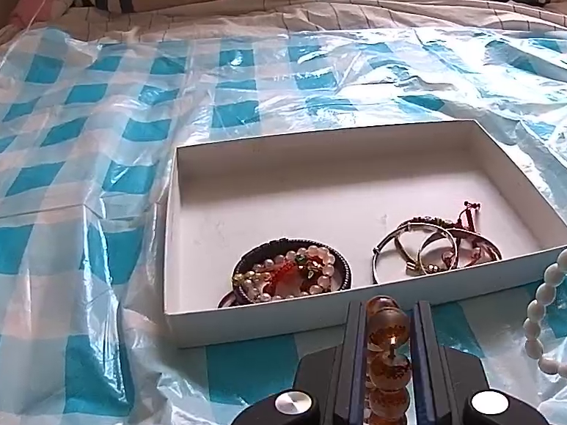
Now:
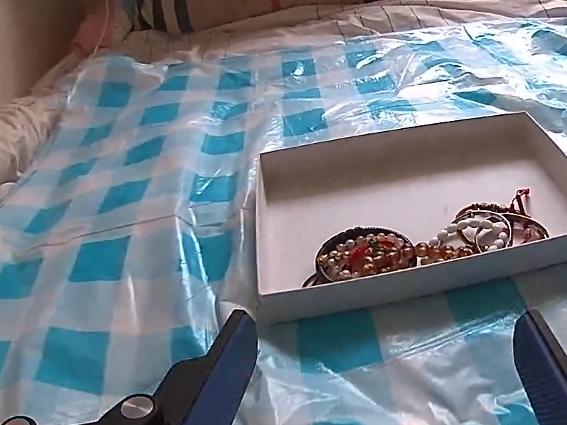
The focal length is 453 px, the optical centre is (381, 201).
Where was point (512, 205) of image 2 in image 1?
[459, 220]
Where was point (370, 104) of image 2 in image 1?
[308, 100]
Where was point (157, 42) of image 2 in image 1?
[96, 20]
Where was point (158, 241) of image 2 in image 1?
[62, 232]
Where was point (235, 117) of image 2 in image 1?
[164, 103]
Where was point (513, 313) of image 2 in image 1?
[459, 344]
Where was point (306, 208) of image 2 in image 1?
[226, 212]
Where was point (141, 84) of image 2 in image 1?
[73, 61]
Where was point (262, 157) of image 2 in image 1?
[180, 152]
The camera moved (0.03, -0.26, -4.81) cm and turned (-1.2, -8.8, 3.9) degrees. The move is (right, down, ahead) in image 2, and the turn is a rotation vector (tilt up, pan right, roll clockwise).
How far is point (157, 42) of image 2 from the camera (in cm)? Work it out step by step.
In image 1: (96, 20)
Lens distortion: too large to triangulate
Depth: about 89.1 cm
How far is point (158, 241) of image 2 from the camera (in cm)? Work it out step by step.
In image 1: (62, 232)
Lens distortion: too large to triangulate
Depth: about 37.8 cm
